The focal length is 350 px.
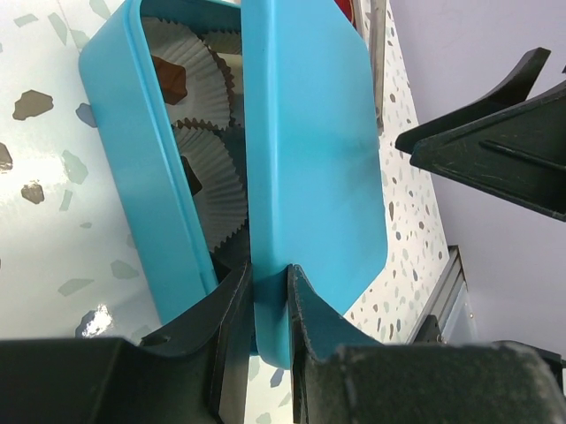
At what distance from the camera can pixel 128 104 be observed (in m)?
0.156

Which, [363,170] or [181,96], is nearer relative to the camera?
[181,96]

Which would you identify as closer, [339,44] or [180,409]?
[180,409]

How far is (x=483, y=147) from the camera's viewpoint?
18.1cm

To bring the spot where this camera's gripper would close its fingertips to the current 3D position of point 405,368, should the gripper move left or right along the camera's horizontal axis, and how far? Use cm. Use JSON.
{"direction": "right", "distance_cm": 1.9}

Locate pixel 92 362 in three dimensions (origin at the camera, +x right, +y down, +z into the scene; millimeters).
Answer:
(-18, 14, 32)

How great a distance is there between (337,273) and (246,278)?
83mm

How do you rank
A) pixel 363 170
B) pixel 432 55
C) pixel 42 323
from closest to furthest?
pixel 42 323
pixel 363 170
pixel 432 55

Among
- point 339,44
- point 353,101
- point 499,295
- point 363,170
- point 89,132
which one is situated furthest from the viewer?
point 499,295

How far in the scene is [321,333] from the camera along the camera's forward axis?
0.076m

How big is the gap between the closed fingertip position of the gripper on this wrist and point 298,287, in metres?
0.039

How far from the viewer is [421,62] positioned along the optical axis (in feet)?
1.864

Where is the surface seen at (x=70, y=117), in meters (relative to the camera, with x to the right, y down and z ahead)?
(-0.110, -0.049, 0.171)

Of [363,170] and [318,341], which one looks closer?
[318,341]

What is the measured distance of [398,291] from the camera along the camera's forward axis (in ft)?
1.452

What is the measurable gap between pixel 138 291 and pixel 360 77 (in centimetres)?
19.9

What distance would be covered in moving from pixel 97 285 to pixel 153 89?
0.100 meters

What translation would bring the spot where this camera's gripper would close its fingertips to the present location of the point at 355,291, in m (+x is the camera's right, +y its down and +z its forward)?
(0.050, 0.024, 0.070)

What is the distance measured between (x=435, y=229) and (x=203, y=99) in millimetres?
489

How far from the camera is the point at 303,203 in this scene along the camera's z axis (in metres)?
0.156

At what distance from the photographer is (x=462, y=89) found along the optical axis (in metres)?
0.553

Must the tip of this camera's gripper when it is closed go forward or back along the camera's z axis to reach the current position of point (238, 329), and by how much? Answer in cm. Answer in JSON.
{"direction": "back", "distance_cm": 5.7}

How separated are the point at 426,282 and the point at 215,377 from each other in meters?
0.520

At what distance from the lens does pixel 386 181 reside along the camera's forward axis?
0.453m

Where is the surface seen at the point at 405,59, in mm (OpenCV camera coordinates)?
(197, -262, 578)

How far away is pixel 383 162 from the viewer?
448 mm
